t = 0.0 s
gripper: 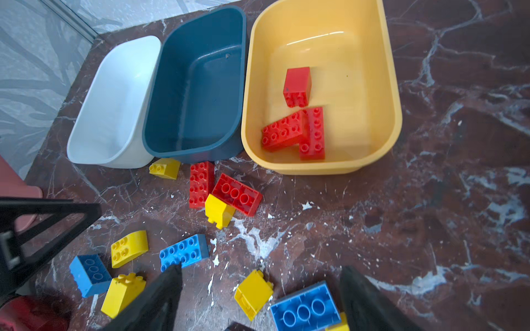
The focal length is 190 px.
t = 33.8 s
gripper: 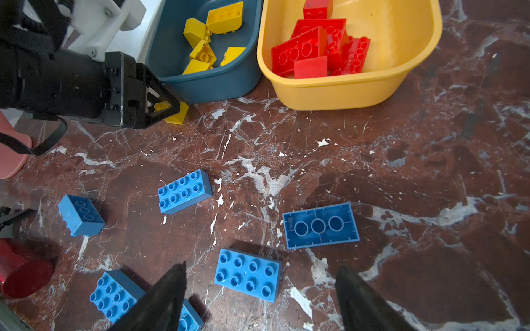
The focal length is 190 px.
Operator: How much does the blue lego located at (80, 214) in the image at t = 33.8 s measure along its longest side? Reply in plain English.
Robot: The longest measurement of the blue lego located at (80, 214) in the image at t = 33.8 s is around 2.8 inches.
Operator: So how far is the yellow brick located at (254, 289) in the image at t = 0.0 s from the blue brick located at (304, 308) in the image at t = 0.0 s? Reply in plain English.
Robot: The distance from the yellow brick located at (254, 289) in the image at t = 0.0 s to the blue brick located at (304, 308) in the image at t = 0.0 s is 2.2 inches.
